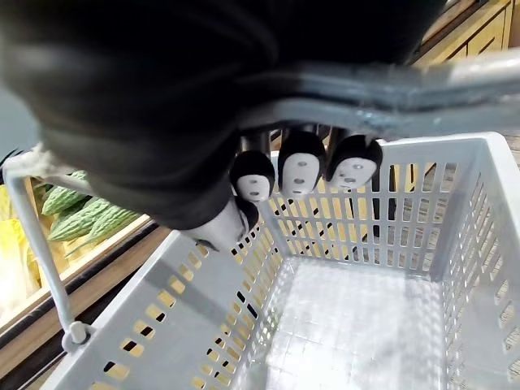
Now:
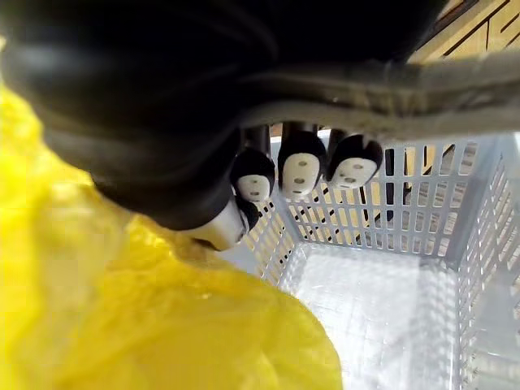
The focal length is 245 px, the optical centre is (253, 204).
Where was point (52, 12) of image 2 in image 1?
on the gripper
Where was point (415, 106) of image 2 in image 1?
on the gripper
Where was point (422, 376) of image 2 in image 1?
out of view
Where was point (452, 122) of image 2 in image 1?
on the gripper
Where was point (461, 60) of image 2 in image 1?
on the gripper
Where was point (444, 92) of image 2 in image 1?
on the gripper
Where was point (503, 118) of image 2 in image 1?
on the gripper
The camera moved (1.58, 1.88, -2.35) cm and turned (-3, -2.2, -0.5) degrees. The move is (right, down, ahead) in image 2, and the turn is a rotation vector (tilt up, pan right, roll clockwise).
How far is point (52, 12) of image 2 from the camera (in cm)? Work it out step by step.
Match in image 1: it moves with the camera, so can't triangulate
Estimated depth ≈ 3.9 cm
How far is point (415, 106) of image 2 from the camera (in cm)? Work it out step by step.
Match in image 1: it moves with the camera, so can't triangulate
Estimated depth ≈ 5.9 cm
